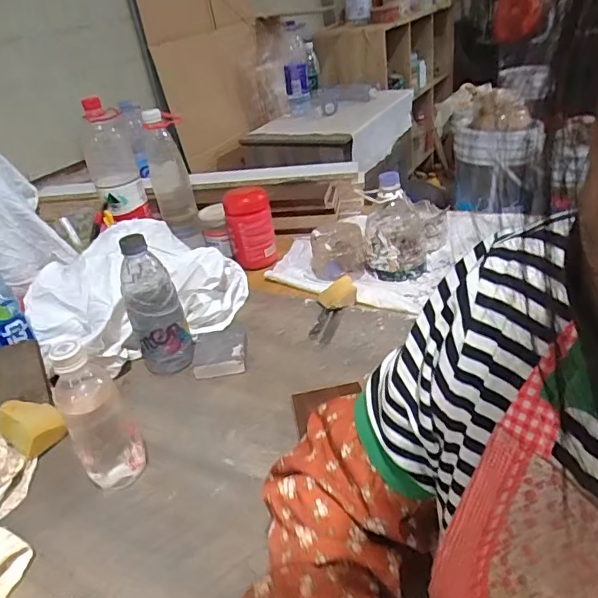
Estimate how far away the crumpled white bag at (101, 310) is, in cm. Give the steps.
Edges: (42, 352), (240, 266)
True size ≈ 33.9 cm
Size in the image = √((240 − 42)² + (352 − 266)²) = 216 px
Focal length ≈ 500 px
Distance from the camera = focal length × true size ÷ size in the image = 500 × 33.9 ÷ 216 = 78.5 cm
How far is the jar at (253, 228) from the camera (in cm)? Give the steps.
Edges: (243, 187), (259, 270)
True size ≈ 15.9 cm
Size in the image = √((259 − 243)² + (270 − 187)²) = 85 px
Distance from the camera = focal length × true size ÷ size in the image = 500 × 15.9 ÷ 85 = 93.5 cm
